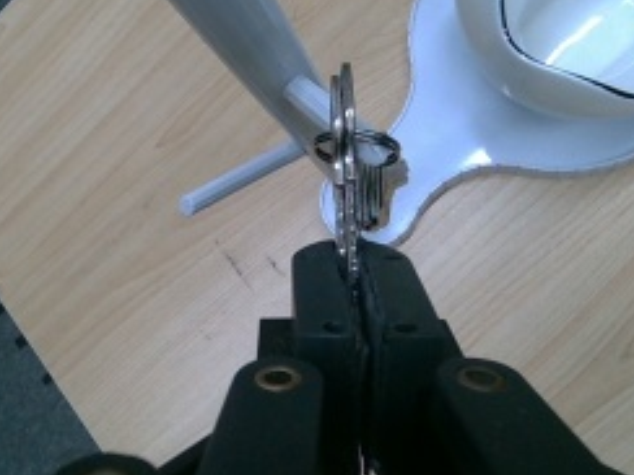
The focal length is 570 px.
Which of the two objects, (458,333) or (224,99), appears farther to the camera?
(224,99)

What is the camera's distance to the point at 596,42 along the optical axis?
0.32 m

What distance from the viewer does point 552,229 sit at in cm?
32.1

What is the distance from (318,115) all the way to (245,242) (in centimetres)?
21.5

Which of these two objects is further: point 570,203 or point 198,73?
point 198,73

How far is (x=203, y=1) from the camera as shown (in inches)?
4.80

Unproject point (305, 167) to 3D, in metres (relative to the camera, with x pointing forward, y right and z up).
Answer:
(0.357, -0.008, 0.044)

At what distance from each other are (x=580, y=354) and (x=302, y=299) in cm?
26.9

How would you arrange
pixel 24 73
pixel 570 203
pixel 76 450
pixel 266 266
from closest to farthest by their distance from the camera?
pixel 570 203
pixel 266 266
pixel 24 73
pixel 76 450

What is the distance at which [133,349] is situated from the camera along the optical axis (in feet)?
1.19

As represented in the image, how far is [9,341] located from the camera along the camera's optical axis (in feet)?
3.49

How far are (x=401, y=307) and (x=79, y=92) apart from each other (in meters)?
0.38

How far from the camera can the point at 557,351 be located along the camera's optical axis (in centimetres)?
31.1

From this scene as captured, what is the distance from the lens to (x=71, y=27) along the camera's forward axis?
40.9 cm

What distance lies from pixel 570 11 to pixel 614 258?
137mm

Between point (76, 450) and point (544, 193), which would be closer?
point (544, 193)

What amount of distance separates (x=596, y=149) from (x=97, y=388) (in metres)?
0.33

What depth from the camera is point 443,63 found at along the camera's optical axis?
336mm

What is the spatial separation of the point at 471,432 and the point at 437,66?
0.999 feet

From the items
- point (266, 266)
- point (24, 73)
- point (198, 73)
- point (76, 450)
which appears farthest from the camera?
point (76, 450)

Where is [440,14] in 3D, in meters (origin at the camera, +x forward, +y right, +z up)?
(0.340, 0.072, 0.131)

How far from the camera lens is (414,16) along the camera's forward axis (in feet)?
1.12

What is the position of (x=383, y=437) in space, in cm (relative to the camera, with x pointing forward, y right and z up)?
(8.0, 0.9, -2.9)
